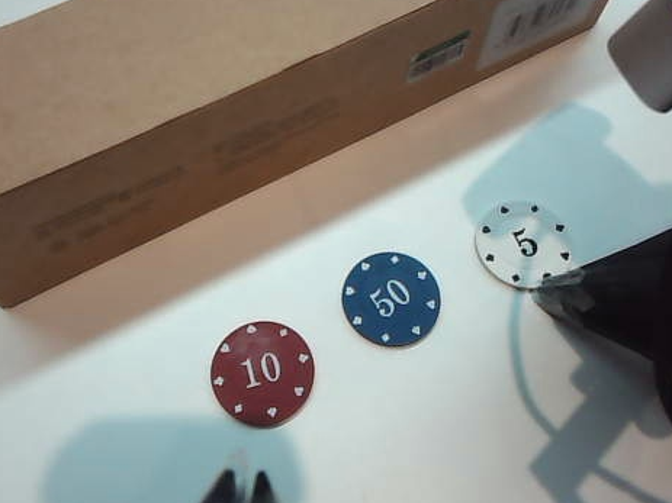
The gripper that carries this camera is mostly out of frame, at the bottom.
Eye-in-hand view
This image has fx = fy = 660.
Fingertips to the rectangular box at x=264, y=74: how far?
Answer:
Approx. 15.6 centimetres
